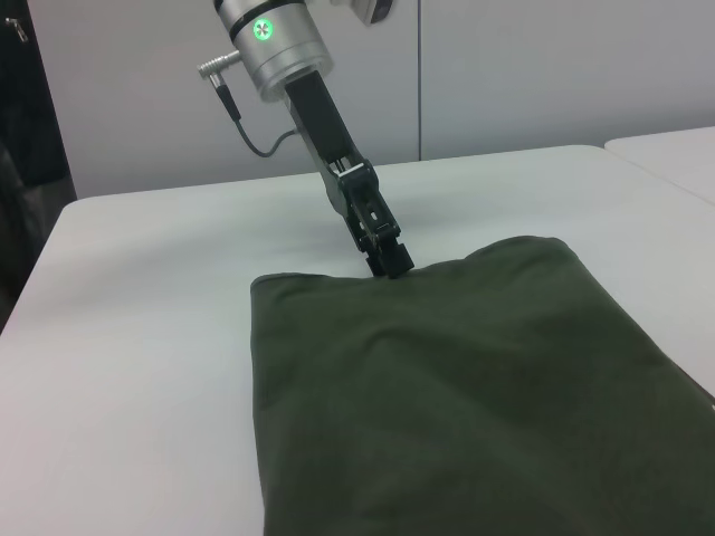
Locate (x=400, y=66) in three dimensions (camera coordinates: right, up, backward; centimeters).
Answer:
(4.1, 23.0, -76.6)

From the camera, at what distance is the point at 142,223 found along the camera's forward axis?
63.6 centimetres

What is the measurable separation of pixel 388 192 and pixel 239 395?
34.6 cm

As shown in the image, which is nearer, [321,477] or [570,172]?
[321,477]

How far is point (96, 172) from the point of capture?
750mm

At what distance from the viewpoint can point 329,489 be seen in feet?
1.022

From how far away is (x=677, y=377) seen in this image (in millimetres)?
378

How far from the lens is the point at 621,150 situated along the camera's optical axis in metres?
0.774

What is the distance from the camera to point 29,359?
0.435 m

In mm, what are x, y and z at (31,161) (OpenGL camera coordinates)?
(-499, 163, -1027)

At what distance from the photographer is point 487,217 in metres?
0.615

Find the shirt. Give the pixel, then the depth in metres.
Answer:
(448, 390), 0.373 metres

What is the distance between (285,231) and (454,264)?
0.556ft

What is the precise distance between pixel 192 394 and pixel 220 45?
0.450 metres

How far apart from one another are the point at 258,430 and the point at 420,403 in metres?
0.087

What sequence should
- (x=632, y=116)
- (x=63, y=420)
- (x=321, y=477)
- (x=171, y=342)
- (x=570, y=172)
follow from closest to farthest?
(x=321, y=477)
(x=63, y=420)
(x=171, y=342)
(x=570, y=172)
(x=632, y=116)

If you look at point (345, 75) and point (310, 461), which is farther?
point (345, 75)

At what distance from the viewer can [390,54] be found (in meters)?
0.759
